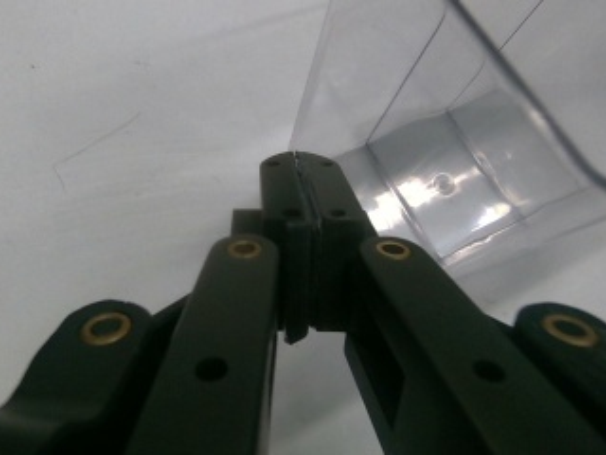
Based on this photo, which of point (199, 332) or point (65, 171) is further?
point (65, 171)

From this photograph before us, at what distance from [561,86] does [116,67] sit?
0.19m

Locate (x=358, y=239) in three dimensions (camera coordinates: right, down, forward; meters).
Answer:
(0.012, 0.003, 0.090)

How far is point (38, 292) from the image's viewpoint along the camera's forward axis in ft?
0.40

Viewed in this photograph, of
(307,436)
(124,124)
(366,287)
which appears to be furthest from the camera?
(124,124)

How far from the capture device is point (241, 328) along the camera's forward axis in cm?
6.1

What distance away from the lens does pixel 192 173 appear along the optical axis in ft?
0.48

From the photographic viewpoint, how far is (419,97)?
7.03 inches

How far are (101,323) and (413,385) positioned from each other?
1.92 inches

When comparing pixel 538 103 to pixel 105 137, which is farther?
pixel 538 103

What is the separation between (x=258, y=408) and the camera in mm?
49

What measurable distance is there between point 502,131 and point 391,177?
0.06m

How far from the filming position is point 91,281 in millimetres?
126

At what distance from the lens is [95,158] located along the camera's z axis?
14.0 centimetres

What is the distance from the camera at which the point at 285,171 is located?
112 millimetres

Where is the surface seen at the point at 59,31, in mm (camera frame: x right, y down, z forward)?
(-97, -78, 155)

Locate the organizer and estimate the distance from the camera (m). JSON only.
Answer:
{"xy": [455, 181], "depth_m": 0.167}

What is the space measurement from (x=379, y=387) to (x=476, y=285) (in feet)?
0.30
